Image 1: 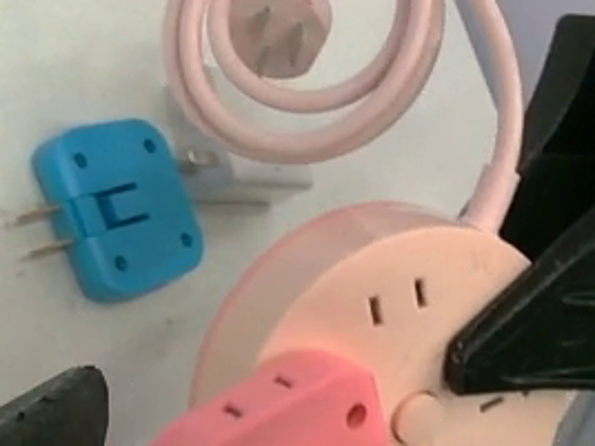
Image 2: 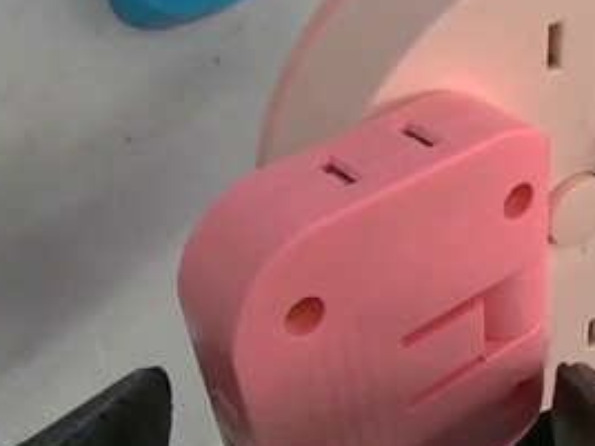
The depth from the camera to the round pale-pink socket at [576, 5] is 12.7 centimetres.
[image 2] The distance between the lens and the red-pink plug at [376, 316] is 11.4 centimetres.
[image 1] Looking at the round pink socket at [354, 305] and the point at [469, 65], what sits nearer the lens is the round pink socket at [354, 305].
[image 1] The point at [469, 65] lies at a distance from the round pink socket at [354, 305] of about 50.4 centimetres.
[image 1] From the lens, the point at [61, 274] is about 32.1 centimetres away.
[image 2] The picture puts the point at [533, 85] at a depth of 13.1 centimetres.
